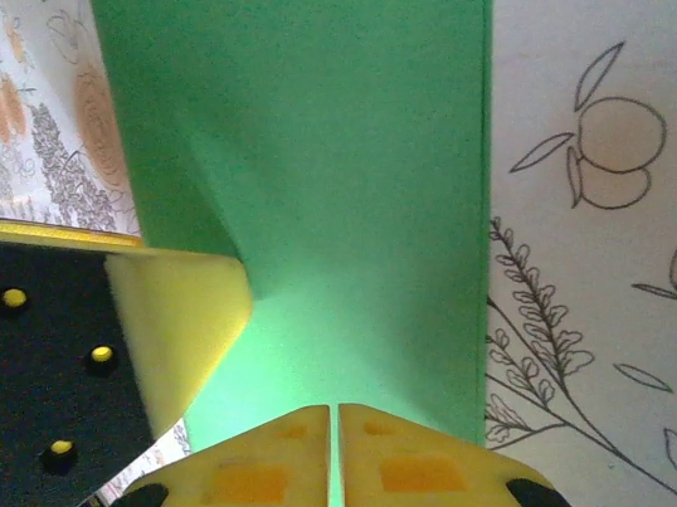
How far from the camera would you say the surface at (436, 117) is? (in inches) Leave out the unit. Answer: 3
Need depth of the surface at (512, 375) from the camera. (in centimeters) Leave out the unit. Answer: 8
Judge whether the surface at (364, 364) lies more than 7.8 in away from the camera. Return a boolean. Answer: false
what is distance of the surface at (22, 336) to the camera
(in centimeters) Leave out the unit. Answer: 8
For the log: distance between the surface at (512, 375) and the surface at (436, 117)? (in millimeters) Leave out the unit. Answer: 42
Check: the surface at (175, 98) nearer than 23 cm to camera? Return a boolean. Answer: true
